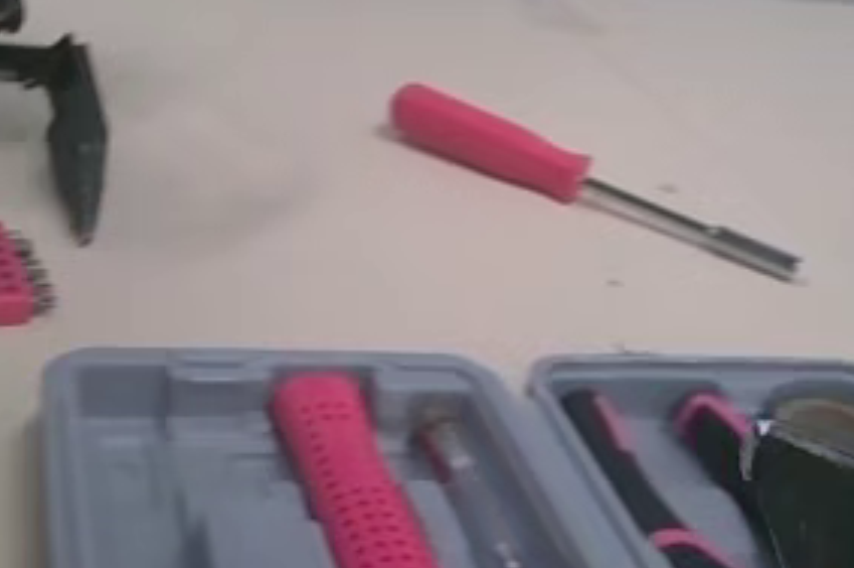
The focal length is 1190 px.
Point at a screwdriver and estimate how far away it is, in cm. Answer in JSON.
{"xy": [448, 125], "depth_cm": 48.5}
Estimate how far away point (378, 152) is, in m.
0.488
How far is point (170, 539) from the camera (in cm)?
26.0
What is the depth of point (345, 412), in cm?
29.3
